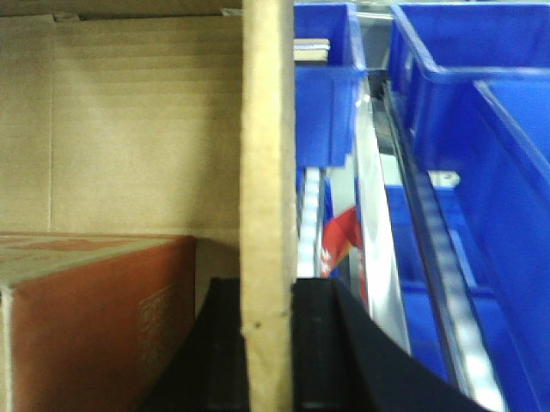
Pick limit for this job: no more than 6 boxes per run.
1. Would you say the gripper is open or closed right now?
Can't tell from this view
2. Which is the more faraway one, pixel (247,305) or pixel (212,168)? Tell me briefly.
When pixel (247,305) and pixel (212,168) are compared by camera distance, the farther is pixel (212,168).
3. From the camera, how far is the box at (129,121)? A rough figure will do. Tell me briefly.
In camera coordinates, the box at (129,121) has a depth of 259 mm.
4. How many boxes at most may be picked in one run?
6 boxes
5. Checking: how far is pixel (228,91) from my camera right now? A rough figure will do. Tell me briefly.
The distance between the lens and pixel (228,91) is 260 mm.
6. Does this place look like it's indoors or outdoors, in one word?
Indoors
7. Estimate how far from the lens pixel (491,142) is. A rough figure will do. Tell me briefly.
The distance between the lens and pixel (491,142) is 523 mm.
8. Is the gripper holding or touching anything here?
It's hard to tell, because a blurry pale vertical strip crosses in front of the dark shape at the bottom.
